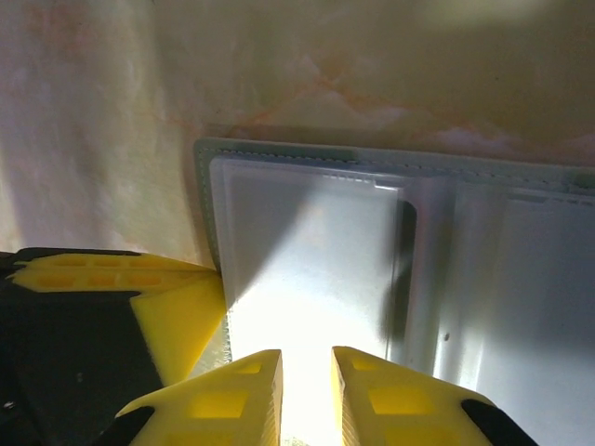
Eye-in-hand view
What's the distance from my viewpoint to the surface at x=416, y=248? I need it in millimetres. 86 millimetres
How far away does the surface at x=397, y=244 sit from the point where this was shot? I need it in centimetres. 9 centimetres
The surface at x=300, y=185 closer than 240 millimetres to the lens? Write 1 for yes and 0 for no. 1
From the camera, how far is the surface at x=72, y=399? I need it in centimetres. 10 centimetres
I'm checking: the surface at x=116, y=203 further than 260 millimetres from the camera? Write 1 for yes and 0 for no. 0
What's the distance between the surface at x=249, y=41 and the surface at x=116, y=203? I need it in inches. 4 inches
